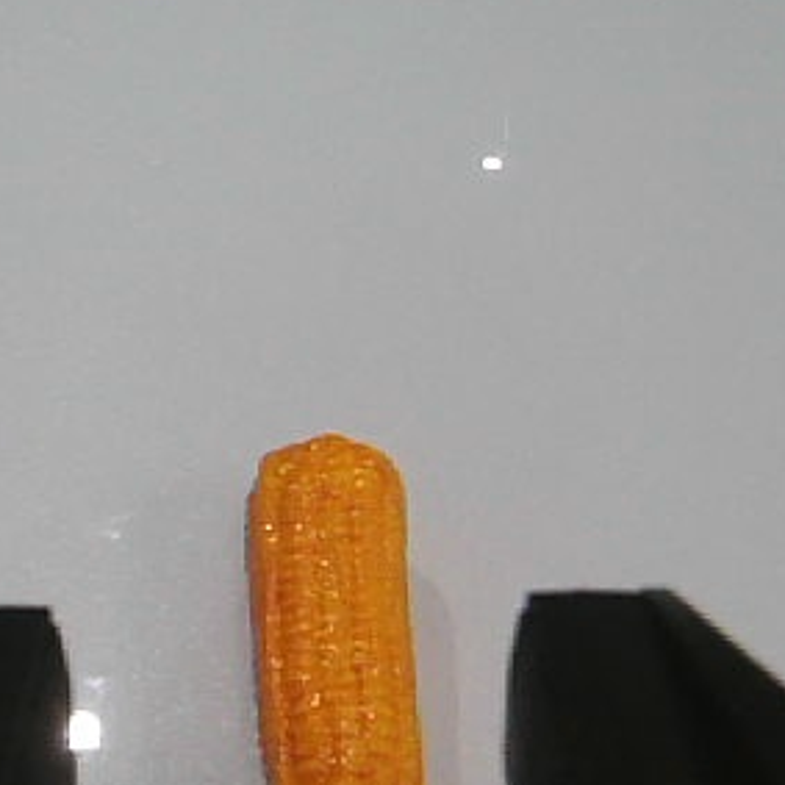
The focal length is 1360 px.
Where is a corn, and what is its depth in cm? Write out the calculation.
Location: (325, 506)
Opposite edges: (260, 693), (415, 682)
Apparent size = √((415 - 260)² + (693 - 682)²) = 155 px
Actual size ≈ 3.9 cm
Distance = focal length × actual size / apparent size = 1360 × 3.9 / 155 = 34.2 cm
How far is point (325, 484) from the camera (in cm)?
38.0
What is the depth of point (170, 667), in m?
0.393
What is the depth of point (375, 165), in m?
0.560
